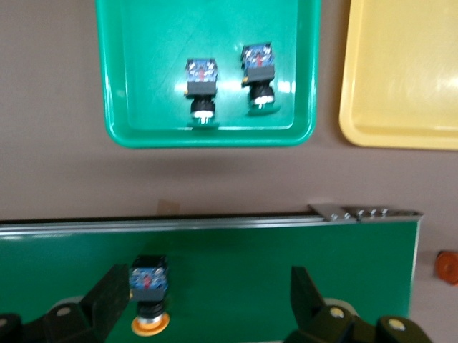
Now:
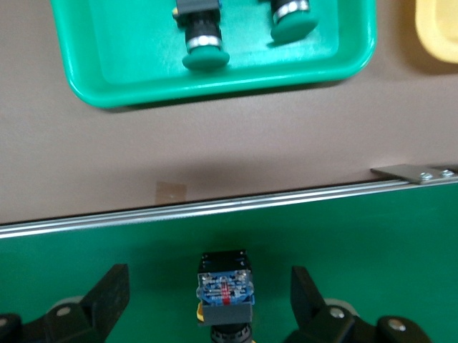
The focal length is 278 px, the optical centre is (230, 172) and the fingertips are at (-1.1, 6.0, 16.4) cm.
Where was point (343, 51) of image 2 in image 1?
[295, 127]
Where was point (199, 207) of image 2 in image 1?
[186, 223]
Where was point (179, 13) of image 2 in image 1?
[188, 93]
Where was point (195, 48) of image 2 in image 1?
[197, 118]
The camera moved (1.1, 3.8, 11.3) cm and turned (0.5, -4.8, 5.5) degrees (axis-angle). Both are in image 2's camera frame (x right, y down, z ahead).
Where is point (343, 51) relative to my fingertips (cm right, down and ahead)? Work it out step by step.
Same point in image 1: (295, 127)
Lens distortion: small
Corrected for the turn = (295, 127) rotated by (-0.5, 4.8, -5.5) degrees = (315, 121)
Parallax in y = 121 - 51 = 70 px
Pixels from centre = 121 - 172 = -51 px
Depth = (focal length · move down - pixels from centre · move ahead) / parallax = (278 · 3.8 - (-51) · 11.3) / 70 = (1056.4 - (-576.3)) / 70 = 1632.7 / 70 = 23.3 cm
Right of the camera = (x - centre x) · depth / focal length = (343 - 230) · 23.3 / 278 = 9.5 cm
Down from the camera = (y - centre y) · depth / focal length = (51 - 172) · 23.3 / 278 = -10.1 cm
Offset = (right, down, depth) - fingertips = (9.5, -10.1, 23.3) - (-1.1, 6.0, 16.4) = (10.6, -16.1, 6.9) cm
Would the fingertips close on that exact spot? no
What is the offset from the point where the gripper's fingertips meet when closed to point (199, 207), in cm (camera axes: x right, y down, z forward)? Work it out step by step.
Same point in image 1: (186, 223)
Lens distortion: small
Corrected for the turn = (186, 223) rotated by (-0.5, 4.8, -5.5) degrees = (215, 228)
Parallax in y = 228 - 207 = 21 px
Pixels from centre = 228 - 172 = 56 px
Depth = (focal length · move down - pixels from centre · move ahead) / parallax = (278 · 3.8 - 56 · 11.3) / 21 = (1056.4 - 632.8) / 21 = 423.6 / 21 = 20.2 cm
Right of the camera = (x - centre x) · depth / focal length = (199 - 230) · 20.2 / 278 = -2.3 cm
Down from the camera = (y - centre y) · depth / focal length = (207 - 172) · 20.2 / 278 = 2.5 cm
Offset = (right, down, depth) - fingertips = (-2.3, 2.5, 20.2) - (-1.1, 6.0, 16.4) = (-1.2, -3.5, 3.8) cm
Would the fingertips close on that exact spot? no
